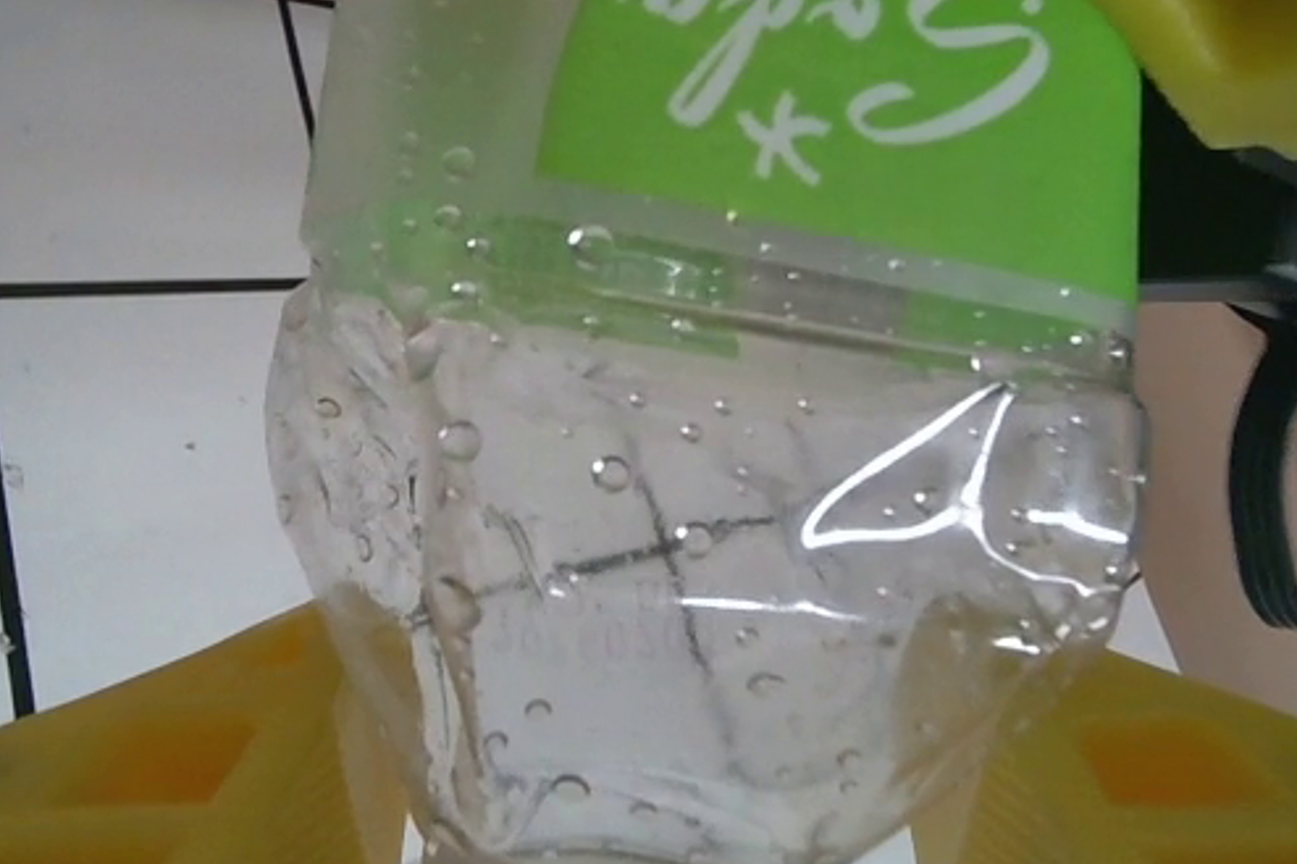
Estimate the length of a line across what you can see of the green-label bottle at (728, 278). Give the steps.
Real size: about 5.0 cm
Edge pixels: (311, 278), (1135, 278)
Size in the image = 1135 - 311 = 824 px
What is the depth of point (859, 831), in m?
0.062
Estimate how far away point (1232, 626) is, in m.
0.650
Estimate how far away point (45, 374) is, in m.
0.242
